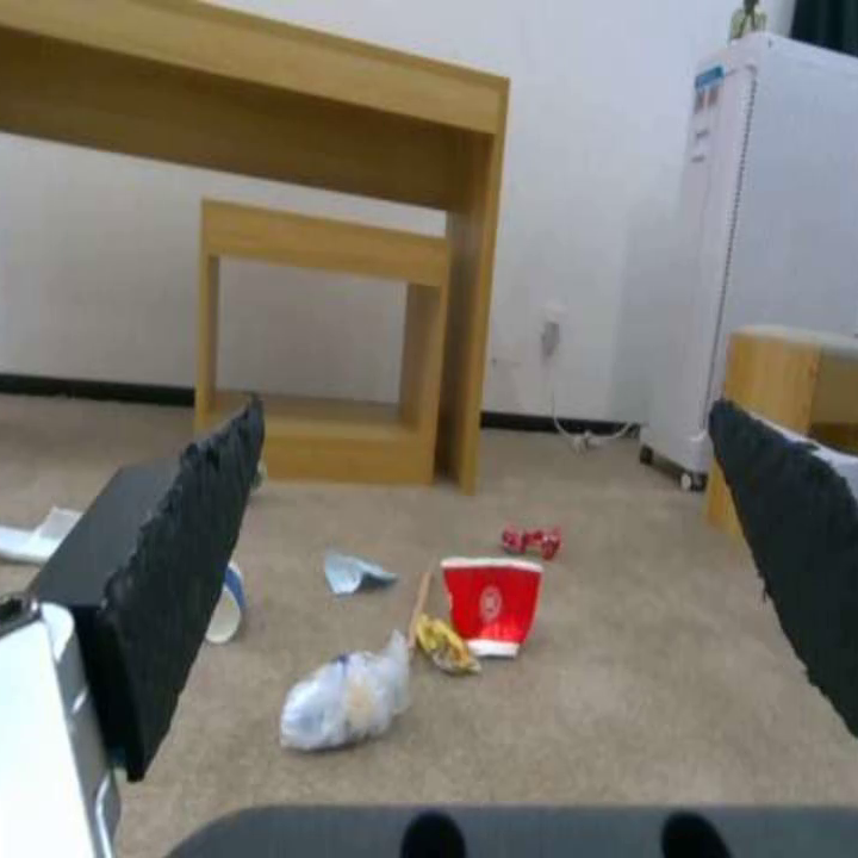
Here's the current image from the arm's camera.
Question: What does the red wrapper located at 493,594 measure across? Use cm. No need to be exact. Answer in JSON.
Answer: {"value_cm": 14}

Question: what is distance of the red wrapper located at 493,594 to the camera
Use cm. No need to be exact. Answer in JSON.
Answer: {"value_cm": 88}

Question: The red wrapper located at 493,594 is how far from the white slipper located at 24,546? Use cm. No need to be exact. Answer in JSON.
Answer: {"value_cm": 76}

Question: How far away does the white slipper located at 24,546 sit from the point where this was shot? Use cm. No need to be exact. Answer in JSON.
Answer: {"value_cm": 92}

